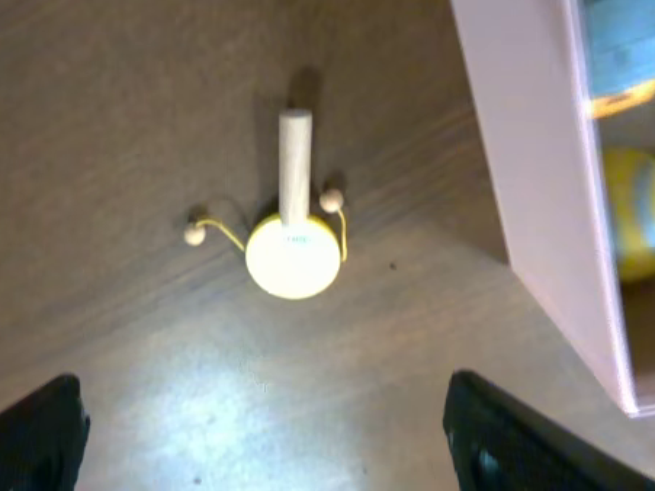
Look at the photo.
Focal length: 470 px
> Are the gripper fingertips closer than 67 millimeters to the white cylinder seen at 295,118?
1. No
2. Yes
1
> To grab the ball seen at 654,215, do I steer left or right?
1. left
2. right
2
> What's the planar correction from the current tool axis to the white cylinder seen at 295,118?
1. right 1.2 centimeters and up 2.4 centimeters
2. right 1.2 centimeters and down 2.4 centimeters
1
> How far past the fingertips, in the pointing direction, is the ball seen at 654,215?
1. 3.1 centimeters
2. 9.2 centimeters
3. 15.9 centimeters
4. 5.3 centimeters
2
